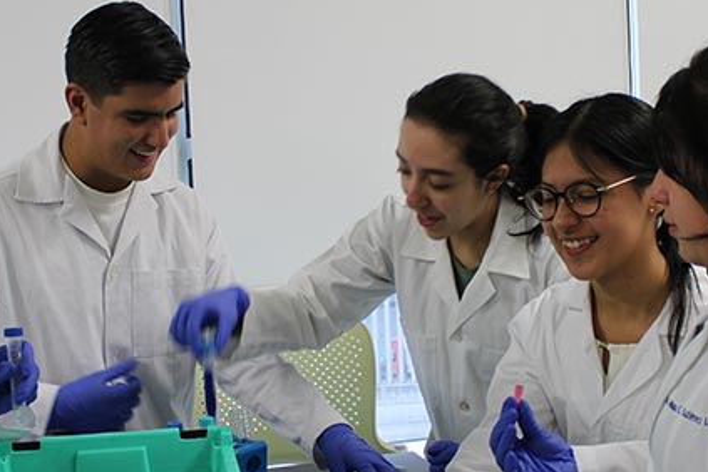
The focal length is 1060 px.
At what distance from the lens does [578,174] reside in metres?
1.77

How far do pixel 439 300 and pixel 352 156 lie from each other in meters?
0.88

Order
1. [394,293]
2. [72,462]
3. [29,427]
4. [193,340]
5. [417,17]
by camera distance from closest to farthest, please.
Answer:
[72,462]
[29,427]
[193,340]
[394,293]
[417,17]

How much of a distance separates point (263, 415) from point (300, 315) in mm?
234

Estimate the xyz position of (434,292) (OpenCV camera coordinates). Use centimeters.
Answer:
(17, 12, 230)

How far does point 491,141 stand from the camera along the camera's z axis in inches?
82.3

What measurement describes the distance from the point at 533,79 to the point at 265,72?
84 centimetres

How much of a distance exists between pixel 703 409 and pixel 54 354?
4.47ft

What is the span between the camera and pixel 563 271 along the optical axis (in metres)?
2.18

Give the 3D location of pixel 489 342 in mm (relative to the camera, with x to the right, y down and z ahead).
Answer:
(284, 222, 2233)

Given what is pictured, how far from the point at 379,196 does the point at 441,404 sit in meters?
0.88

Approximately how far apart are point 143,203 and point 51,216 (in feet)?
0.66

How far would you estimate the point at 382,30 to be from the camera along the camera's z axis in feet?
10.0

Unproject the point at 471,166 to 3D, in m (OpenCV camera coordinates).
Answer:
(0.23, -0.14, 2.10)

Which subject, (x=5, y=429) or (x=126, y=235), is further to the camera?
(x=126, y=235)

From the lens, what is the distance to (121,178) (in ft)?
7.10

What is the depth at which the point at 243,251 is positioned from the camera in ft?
9.89

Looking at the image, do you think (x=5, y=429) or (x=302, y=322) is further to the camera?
(x=302, y=322)

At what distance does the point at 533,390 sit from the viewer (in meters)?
1.92

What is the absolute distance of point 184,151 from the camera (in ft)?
9.67

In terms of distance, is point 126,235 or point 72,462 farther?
point 126,235

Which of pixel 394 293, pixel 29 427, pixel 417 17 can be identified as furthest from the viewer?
pixel 417 17

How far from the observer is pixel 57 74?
2840mm
